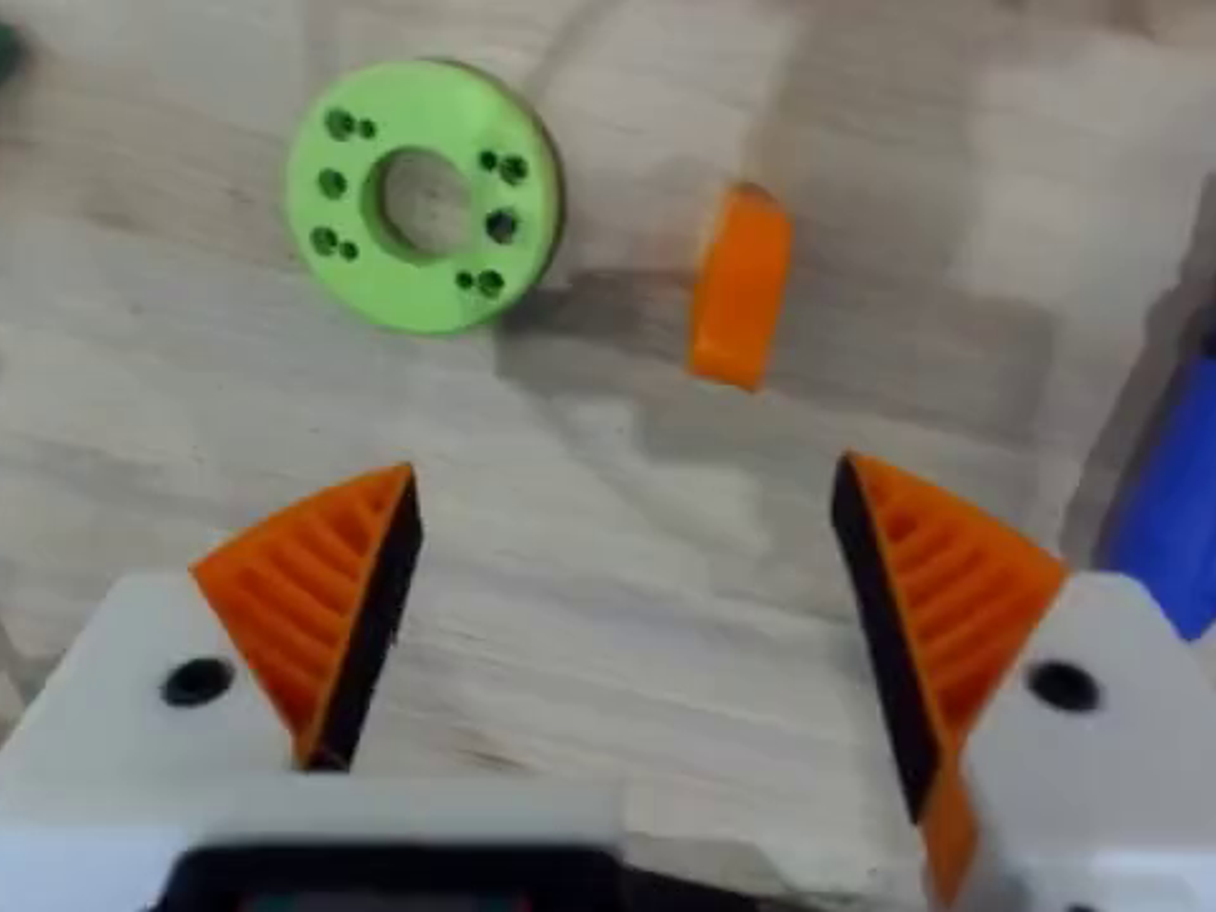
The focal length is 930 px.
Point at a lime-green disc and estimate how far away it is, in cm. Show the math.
Location: (409, 105)
Opposite edges: (287, 197), (558, 197)
Size in the image = 558 - 287 = 271 px
Physical size ~ 9.0 cm
Distance = focal length * physical size / size in the image = 930 * 9.0 / 271 = 30.9 cm
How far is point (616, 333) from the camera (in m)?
0.333
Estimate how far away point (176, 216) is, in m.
0.332
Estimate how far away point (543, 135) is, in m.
0.304
